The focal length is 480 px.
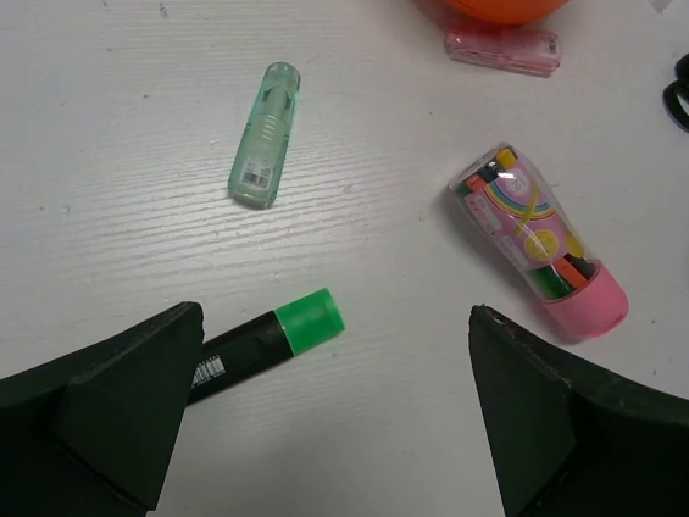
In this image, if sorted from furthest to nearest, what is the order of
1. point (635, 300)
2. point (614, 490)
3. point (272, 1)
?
point (635, 300), point (272, 1), point (614, 490)

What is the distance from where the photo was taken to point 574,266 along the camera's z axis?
0.902 ft

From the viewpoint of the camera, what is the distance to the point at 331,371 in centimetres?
27.0

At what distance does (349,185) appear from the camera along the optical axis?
0.287 meters

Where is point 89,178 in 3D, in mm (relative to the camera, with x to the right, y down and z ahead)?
(-134, -42, 251)

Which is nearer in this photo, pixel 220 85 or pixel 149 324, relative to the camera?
pixel 149 324

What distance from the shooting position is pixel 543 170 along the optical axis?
32.4cm

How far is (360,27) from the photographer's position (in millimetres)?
303

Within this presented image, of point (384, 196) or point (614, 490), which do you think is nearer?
point (614, 490)

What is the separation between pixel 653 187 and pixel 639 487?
1.163 feet

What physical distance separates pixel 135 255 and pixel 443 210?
181mm

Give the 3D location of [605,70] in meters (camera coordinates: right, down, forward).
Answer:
(0.194, -0.140, 0.350)

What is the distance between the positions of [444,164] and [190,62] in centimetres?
16.3

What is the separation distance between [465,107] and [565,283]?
0.427 feet

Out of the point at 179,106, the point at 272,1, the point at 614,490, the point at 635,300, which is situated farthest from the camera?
the point at 635,300

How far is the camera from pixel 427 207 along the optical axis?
0.298m

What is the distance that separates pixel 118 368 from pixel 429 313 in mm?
214

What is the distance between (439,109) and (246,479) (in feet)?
0.816

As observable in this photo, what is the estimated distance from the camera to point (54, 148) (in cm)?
24.9

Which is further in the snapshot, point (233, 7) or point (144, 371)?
point (233, 7)

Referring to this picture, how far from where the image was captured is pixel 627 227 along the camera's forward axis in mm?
336

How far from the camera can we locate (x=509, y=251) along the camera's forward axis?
0.278 meters

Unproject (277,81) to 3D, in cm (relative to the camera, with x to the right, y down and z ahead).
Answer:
(-3.9, -10.2, 27.7)
